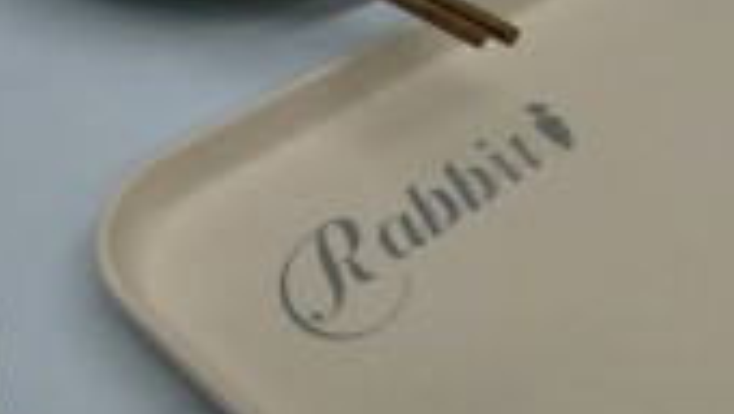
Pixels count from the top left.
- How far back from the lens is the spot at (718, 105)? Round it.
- 0.27 m.
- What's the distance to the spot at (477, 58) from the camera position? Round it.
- 0.28 m.
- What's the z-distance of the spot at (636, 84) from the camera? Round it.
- 0.27 m.
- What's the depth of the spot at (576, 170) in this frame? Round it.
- 0.25 m.
